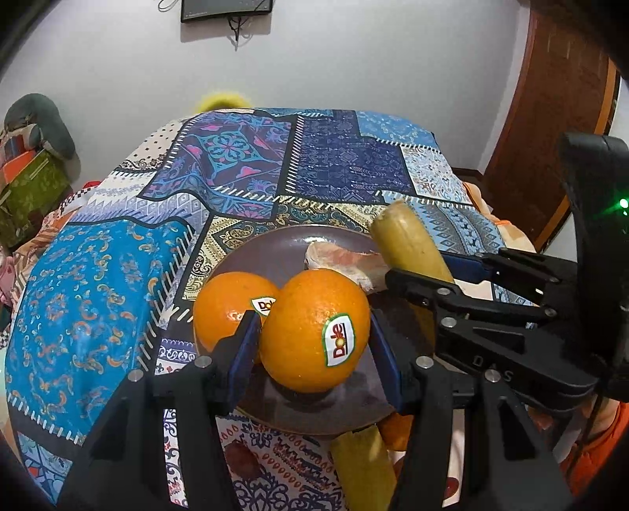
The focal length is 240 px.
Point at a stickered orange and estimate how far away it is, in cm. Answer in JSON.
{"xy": [315, 330], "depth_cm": 9.0}
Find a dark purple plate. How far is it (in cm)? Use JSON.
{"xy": [357, 403], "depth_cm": 14.2}
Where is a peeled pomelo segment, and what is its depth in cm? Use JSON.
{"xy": [365, 270], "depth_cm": 20.1}
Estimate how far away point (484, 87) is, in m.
1.144
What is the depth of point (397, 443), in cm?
11.0
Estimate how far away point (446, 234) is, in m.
0.294
